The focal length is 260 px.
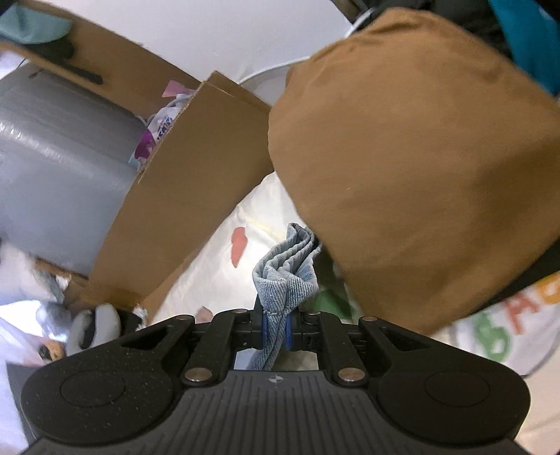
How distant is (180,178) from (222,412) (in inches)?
17.10

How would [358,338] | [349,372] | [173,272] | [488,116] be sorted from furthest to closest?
[173,272] > [488,116] > [358,338] > [349,372]

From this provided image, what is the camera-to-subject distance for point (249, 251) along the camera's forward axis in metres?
0.414

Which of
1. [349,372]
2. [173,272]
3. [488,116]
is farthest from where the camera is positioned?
[173,272]

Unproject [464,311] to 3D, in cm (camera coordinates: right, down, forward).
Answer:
(12.9, 5.0, 14.7)

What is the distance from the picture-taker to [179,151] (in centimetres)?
37.0

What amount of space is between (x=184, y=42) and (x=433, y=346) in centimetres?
42.1

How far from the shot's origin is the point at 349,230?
0.633 feet

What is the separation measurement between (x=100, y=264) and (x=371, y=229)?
723mm

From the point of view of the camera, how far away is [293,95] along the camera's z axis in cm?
26.5

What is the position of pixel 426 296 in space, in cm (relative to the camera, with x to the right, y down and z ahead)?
(10.2, 3.9, 16.2)

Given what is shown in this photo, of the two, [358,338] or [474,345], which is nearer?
[358,338]

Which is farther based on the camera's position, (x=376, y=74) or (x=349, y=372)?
(x=376, y=74)

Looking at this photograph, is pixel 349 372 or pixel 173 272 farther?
pixel 173 272

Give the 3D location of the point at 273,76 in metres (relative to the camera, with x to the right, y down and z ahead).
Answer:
(-0.013, -0.256, 0.345)

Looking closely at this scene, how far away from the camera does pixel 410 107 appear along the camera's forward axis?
0.538 ft

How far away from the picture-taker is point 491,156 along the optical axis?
130 mm

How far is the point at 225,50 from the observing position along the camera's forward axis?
30.0cm

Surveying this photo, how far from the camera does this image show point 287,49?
0.316m

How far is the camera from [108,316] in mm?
680

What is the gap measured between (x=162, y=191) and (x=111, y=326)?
53.0 centimetres

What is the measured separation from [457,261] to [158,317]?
658 millimetres

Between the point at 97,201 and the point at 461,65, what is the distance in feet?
2.328
